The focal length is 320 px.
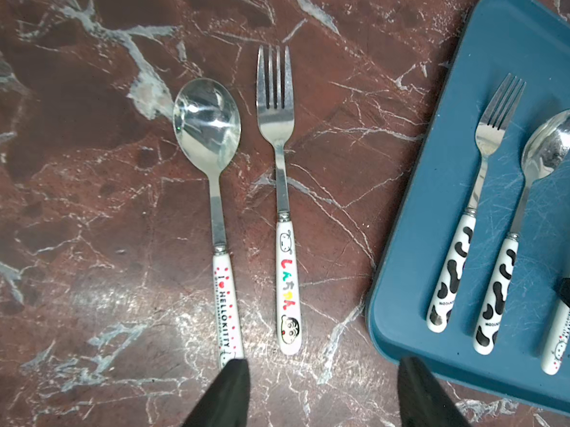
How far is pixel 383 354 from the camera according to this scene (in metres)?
0.224

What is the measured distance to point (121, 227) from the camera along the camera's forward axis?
0.202 meters

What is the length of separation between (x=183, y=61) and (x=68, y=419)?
0.205m

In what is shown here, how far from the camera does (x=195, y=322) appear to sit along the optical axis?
0.215 metres

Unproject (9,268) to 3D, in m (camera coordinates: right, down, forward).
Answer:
(-0.145, 0.026, 0.196)

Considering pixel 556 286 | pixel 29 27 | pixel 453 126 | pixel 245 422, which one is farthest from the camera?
pixel 556 286

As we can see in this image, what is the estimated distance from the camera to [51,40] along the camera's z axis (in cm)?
18.4

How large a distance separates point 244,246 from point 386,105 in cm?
13.2

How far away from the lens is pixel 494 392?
0.244 meters

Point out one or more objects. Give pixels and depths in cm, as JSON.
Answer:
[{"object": "cartoon-handled fork", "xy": [281, 198], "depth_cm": 20.8}, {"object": "red-dotted spoon", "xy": [212, 172], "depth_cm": 20.0}]

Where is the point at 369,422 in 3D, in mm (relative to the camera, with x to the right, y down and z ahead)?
(64, 143, 245)

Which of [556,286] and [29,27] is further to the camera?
[556,286]

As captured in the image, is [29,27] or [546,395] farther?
[546,395]

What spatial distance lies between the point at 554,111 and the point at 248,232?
0.256 meters

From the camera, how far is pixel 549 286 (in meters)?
0.250

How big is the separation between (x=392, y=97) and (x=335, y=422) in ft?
0.723

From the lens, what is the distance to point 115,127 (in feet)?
0.637

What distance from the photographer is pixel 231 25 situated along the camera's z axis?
7.71 inches
